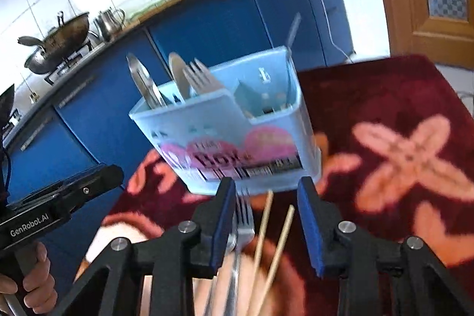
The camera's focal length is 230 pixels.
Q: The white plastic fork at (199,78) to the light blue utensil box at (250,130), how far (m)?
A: About 0.07 m.
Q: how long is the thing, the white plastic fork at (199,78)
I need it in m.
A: Best guess, 0.03 m.
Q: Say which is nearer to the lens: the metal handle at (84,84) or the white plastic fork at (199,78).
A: The white plastic fork is the nearer one.
